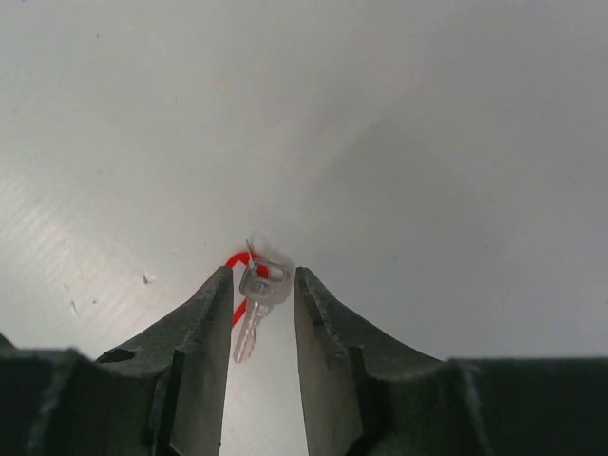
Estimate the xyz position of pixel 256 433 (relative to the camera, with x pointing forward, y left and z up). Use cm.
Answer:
(20.4, 2.5, -10.4)

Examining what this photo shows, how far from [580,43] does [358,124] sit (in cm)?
11.8

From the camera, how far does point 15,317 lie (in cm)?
18.5

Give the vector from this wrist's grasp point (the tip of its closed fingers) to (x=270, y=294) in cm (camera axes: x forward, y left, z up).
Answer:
(5.1, 0.2, -1.5)

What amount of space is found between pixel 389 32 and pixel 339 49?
0.025 m

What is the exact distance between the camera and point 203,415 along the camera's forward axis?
0.078m

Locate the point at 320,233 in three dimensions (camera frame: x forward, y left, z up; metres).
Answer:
(0.201, -0.007, -0.003)

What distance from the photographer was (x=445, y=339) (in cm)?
21.3

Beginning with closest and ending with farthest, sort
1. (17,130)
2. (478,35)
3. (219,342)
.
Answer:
(219,342), (17,130), (478,35)

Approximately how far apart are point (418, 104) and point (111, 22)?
0.495 ft

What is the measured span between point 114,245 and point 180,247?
0.105 feet

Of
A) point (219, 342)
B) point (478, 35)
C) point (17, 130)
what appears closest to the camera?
point (219, 342)

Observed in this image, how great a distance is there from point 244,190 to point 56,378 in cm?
16.8

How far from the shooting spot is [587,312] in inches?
8.72

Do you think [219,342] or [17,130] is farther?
[17,130]

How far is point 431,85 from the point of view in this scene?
8.02 inches

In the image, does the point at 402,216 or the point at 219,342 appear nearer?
the point at 219,342

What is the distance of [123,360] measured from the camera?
68mm

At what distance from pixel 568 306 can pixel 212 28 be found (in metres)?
0.225

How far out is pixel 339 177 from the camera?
0.201m

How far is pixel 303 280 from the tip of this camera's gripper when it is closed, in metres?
0.024

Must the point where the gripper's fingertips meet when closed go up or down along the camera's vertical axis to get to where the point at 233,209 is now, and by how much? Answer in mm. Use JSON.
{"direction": "up", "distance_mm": 26}

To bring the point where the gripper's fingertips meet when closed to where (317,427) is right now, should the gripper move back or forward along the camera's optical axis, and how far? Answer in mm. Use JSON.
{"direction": "back", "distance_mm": 61}

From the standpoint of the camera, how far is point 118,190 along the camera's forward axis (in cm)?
18.7

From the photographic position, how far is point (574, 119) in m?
0.214

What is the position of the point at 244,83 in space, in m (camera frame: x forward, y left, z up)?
(0.192, 0.029, 0.069)
